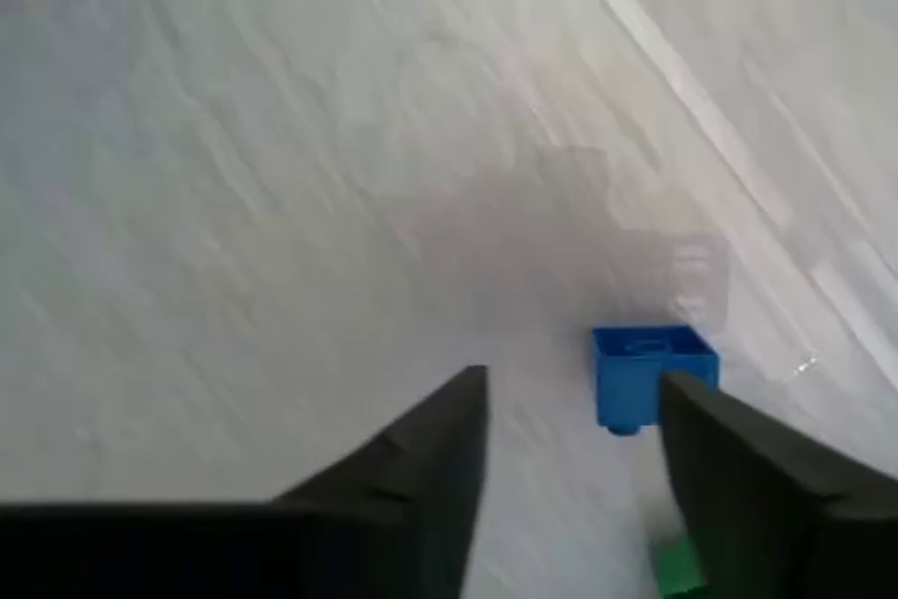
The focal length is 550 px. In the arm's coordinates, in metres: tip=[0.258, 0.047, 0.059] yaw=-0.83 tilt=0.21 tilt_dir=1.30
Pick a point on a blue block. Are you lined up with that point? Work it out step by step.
Blue block: pixel (640, 351)
Spot straight below the gripper: (580, 318)
Error right in the image ≈ 0.017 m
Error up in the image ≈ -0.003 m
Image right, in the arm's axes = (cos(yaw), sin(yaw)) = (cos(-0.83), sin(-0.83)) = (0.675, -0.738)
Image up, in the arm's axes = (-sin(yaw), cos(yaw)) = (0.738, 0.675)
Move = error right · image right + error up · image up = 0.017 · (0.675, -0.738) + (-0.003) · (0.738, 0.675) = (0.009, -0.015) m
New position = tip + move = (0.258, 0.047) + (0.009, -0.015) = (0.267, 0.032) m
Length of the move = √(0.009² + (-0.015)²) = 0.017 m
Lined up (within 0.02 m)? 0.017 < 0.02, so yes
